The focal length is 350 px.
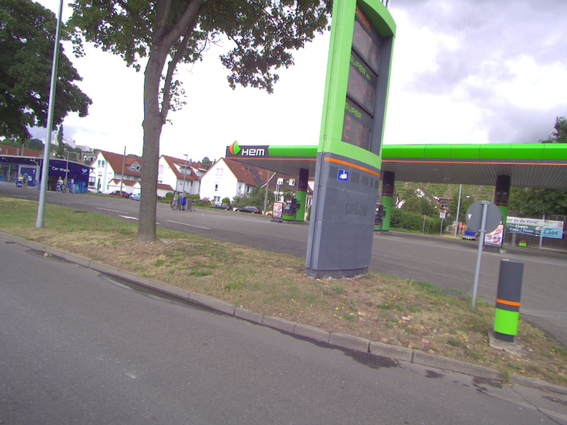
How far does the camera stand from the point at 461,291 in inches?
277

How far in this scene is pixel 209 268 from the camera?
22.9 feet

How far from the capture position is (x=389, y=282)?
711 cm

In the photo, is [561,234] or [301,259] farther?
[561,234]

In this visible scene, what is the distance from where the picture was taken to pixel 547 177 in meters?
20.0

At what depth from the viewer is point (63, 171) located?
166 ft

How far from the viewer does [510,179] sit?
69.3 feet

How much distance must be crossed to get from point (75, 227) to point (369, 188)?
929 cm

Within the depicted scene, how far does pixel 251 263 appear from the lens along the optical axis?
737 cm

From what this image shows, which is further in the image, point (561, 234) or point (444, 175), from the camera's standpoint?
point (561, 234)

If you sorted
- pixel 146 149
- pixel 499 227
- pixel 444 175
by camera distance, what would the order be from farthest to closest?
pixel 444 175, pixel 146 149, pixel 499 227

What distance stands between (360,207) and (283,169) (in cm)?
2454

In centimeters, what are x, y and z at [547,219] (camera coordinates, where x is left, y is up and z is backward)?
(-2597, -67, -3306)

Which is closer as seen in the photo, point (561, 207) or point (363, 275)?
point (363, 275)

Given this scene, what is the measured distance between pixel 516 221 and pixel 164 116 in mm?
37025

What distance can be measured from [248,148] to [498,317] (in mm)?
23816

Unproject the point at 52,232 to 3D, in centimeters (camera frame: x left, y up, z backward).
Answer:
(658, -56, -1036)

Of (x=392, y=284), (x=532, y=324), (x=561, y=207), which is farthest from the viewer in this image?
(x=561, y=207)

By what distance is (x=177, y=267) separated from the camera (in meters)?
7.05

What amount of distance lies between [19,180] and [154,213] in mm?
52751

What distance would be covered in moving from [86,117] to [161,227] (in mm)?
11462

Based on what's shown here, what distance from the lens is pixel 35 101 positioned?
20.2 metres

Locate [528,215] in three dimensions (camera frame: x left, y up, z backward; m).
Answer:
(-24.73, -0.25, -33.96)
